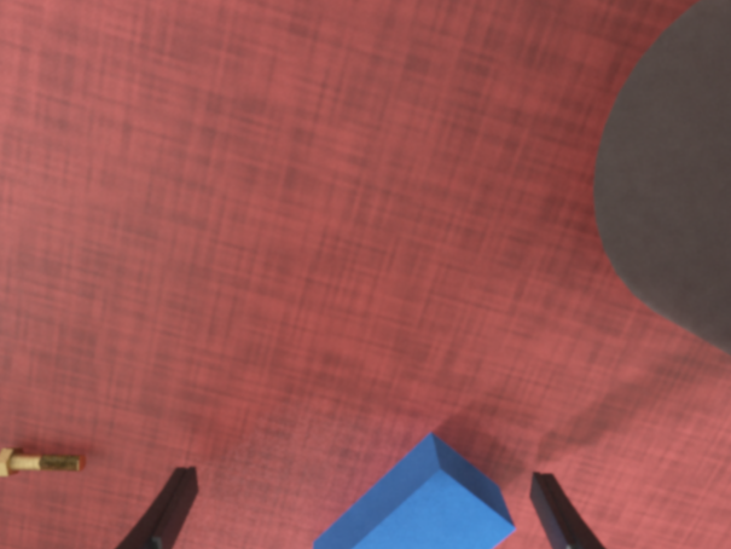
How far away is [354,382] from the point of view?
0.115 meters

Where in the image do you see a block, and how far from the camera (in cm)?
[419,516], 10.8 cm

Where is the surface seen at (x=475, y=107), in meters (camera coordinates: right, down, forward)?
(0.023, -0.035, 0.098)

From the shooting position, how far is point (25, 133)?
0.099m

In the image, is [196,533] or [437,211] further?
[196,533]

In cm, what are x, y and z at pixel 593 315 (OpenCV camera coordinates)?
(5.3, 0.9, 11.1)

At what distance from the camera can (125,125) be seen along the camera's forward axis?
98mm

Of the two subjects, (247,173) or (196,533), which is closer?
(247,173)

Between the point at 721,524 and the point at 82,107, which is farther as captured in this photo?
the point at 721,524

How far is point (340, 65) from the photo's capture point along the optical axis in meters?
0.096

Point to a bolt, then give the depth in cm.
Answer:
[36,461], 11.5 cm

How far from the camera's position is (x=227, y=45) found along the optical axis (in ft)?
0.310

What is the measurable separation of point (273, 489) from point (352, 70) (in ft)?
0.339

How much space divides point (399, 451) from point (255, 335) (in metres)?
0.047

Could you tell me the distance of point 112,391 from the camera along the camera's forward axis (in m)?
0.115

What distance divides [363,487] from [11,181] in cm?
11.0

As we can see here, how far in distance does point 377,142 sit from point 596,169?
4.7 centimetres

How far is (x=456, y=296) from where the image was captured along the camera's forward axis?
0.109 meters

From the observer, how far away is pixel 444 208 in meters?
0.104
